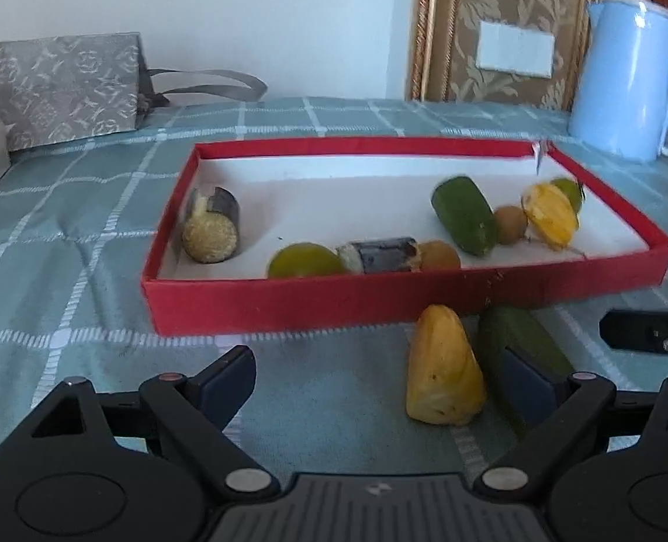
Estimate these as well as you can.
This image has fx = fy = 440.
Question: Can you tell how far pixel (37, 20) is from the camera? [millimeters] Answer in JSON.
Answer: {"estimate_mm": 561}

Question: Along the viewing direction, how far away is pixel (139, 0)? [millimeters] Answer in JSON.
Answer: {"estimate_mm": 602}

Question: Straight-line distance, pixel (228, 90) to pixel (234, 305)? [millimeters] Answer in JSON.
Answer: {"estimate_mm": 471}

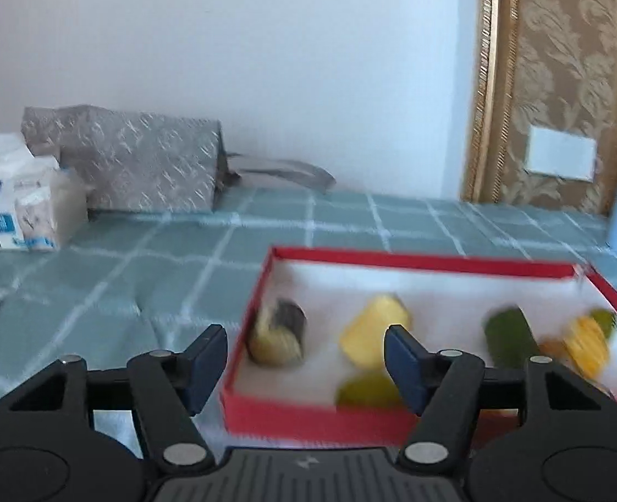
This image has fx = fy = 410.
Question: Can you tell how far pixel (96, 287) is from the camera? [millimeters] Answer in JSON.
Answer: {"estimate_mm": 330}

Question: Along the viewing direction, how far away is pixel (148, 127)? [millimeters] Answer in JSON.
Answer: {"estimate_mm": 471}

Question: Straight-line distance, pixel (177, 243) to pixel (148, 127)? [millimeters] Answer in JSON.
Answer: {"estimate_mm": 162}

